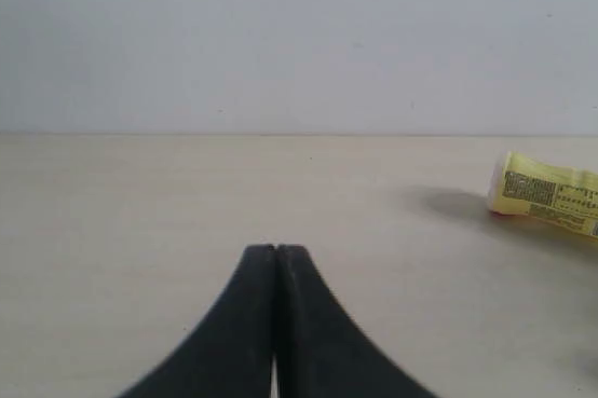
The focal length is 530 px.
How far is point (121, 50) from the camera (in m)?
0.66
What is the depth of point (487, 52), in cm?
68.2
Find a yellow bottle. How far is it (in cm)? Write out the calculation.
Location: (563, 200)
Edges: (554, 225), (571, 168)
Span in the image = √((571 − 554)² + (225 − 168)²) = 59 px
Actual span ≈ 5.8 cm
Distance from the camera = focal length × actual span / span in the image = 530 × 5.8 / 59 = 52.1 cm
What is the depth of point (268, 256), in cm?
10.9
